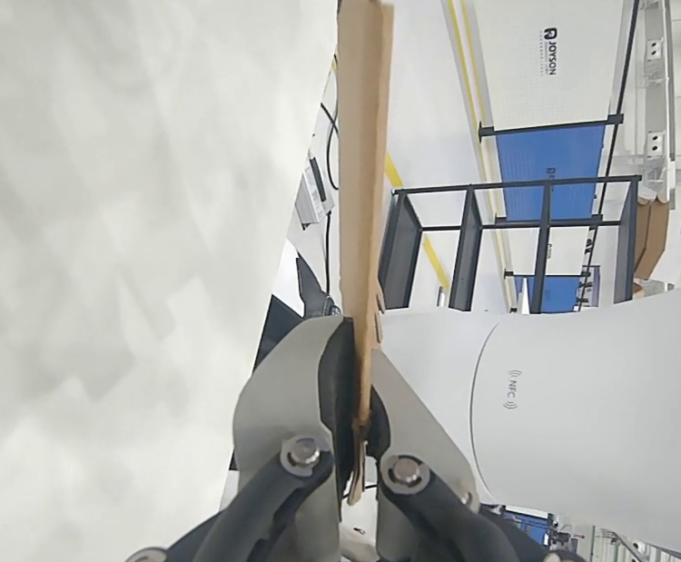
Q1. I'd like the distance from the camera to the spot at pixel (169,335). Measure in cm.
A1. 28.5 centimetres

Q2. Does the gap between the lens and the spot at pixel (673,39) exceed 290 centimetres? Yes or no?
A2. yes

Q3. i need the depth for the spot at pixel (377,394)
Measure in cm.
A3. 10.9 centimetres

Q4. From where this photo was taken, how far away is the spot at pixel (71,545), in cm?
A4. 21.0 centimetres

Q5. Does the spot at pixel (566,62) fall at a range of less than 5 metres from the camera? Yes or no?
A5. yes

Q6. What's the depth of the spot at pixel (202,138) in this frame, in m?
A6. 0.320 metres

